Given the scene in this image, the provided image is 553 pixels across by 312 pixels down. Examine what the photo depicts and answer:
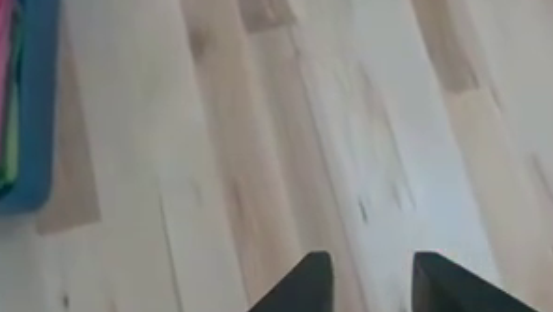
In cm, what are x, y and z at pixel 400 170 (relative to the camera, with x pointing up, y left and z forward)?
(-1.1, -9.1, 44.0)

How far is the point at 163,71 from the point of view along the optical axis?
0.466 meters

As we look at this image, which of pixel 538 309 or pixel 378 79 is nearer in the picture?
pixel 538 309

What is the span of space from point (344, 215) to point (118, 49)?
213 mm

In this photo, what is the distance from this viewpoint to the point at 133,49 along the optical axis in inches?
18.59

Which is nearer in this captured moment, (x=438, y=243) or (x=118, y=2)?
(x=438, y=243)

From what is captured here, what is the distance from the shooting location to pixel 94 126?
45.7 centimetres

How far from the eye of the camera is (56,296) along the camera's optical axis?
42.6 centimetres

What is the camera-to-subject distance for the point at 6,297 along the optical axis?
1.400ft

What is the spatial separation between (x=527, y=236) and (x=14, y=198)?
346mm

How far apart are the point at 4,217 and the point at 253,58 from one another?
212 millimetres

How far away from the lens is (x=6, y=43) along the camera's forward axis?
0.401 meters

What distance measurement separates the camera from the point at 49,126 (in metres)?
0.442

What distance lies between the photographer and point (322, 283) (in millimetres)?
90

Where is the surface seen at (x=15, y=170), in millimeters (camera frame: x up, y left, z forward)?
(-9, 159, 383)

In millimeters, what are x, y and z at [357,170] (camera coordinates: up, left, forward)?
(-11, -60, 441)

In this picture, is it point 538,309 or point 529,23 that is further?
point 529,23

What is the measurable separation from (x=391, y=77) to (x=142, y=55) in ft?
0.621

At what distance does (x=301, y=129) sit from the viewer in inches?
17.76

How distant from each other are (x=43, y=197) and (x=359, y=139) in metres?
0.227

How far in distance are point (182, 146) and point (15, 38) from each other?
13.1 cm
